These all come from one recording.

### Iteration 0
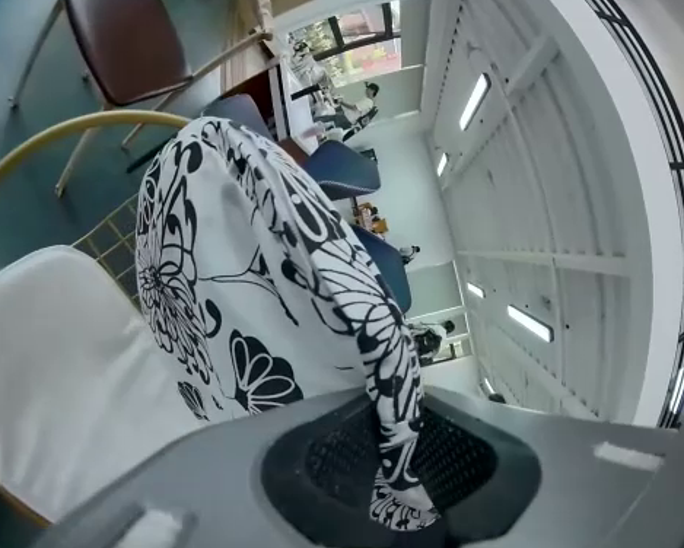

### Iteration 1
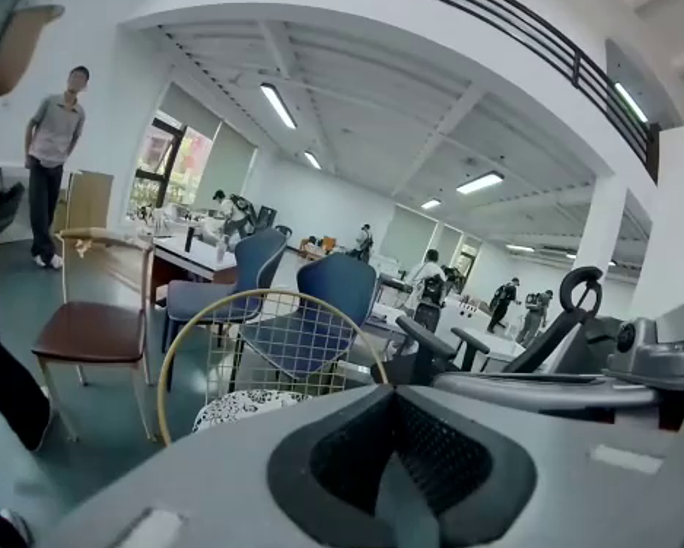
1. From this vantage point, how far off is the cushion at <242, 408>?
0.5 m
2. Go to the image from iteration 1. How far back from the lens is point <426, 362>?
0.6 m
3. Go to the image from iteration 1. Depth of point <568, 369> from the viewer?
0.8 m
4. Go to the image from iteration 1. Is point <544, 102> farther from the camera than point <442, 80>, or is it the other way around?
Point <442, 80>
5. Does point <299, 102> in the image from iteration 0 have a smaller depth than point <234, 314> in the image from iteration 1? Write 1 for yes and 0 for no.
0
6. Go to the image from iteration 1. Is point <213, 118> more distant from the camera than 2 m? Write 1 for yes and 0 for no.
1
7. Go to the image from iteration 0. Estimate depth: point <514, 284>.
2.9 m
